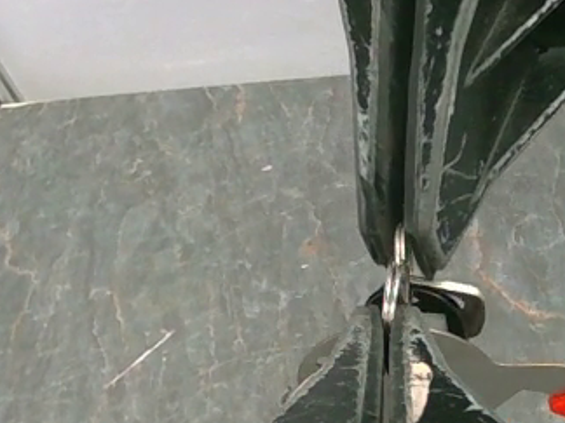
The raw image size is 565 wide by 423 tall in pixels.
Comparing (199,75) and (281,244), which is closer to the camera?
(281,244)

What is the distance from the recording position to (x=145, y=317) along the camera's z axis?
667 mm

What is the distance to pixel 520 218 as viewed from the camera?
0.63 m

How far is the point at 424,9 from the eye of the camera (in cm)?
14.3

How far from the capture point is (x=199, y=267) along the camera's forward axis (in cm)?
69.4

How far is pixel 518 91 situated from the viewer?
0.562 feet

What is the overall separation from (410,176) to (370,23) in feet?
0.11

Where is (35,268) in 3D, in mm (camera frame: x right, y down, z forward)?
(-228, 55, 752)

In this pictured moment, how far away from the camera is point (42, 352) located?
0.67 m

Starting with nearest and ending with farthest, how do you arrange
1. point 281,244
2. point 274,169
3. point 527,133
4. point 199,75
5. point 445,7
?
point 445,7 < point 527,133 < point 281,244 < point 274,169 < point 199,75

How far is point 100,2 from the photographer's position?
2.936 ft

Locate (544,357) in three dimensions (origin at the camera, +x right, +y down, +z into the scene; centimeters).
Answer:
(19.4, 10.8, 53.2)

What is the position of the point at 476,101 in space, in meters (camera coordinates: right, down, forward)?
(0.041, -0.023, 0.154)

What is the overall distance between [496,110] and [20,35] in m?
0.89

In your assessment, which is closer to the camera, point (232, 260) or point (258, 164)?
point (232, 260)

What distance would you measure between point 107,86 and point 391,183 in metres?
0.88

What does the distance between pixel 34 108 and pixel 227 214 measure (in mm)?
353

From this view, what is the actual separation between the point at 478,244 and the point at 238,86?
379 millimetres

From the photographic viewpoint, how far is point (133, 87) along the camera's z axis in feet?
3.19

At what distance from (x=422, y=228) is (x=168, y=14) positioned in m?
0.79

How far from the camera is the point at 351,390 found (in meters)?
0.10

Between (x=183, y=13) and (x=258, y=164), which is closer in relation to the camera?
(x=258, y=164)

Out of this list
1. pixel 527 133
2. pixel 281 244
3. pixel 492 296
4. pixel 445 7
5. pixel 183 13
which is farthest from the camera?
pixel 183 13
